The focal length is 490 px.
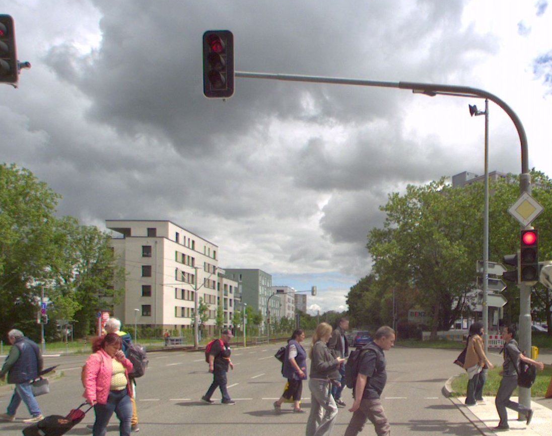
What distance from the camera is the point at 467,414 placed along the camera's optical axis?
24.6ft

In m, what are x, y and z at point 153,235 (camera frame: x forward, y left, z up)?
(80.13, 17.55, -3.11)

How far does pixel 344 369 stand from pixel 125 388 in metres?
3.04

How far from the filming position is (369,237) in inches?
1739

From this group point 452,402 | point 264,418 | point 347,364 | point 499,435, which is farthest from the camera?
point 452,402

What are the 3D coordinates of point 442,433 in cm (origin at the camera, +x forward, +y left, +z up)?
(631, -237, -301)

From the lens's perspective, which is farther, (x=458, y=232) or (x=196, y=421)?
(x=458, y=232)

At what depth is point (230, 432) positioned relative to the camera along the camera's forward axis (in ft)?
23.4

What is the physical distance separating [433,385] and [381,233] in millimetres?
32245

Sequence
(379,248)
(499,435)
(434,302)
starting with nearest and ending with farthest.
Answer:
(499,435), (379,248), (434,302)

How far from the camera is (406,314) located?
56.3m

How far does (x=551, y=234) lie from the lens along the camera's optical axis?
32.0 m

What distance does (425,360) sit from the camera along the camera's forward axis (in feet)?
71.9

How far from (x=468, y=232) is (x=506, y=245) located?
4571 mm

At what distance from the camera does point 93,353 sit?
6.46 m

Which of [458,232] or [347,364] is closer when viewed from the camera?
[347,364]

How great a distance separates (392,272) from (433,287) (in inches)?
221

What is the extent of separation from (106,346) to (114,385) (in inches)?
19.9

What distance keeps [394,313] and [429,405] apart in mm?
48124

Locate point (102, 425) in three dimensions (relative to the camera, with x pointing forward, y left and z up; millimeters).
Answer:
(6308, 2137, -2570)

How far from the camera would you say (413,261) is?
139 feet

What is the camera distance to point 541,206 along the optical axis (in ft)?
24.2

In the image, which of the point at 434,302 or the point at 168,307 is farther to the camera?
the point at 168,307
